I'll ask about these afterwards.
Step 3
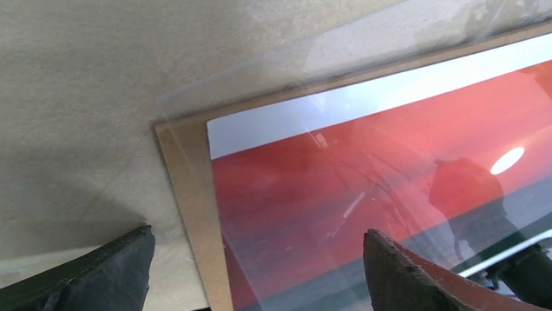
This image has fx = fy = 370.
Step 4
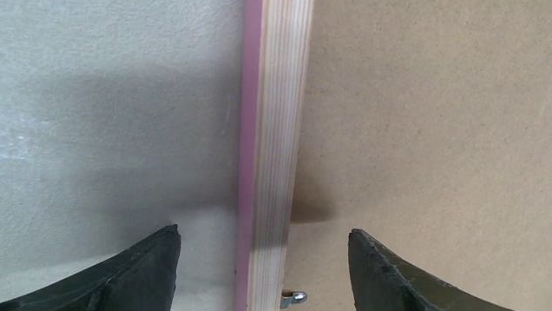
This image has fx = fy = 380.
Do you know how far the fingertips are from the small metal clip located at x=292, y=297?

5.9 centimeters

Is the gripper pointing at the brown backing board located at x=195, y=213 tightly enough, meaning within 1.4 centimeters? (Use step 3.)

nope

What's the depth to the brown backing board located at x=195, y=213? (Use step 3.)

14.8 centimeters

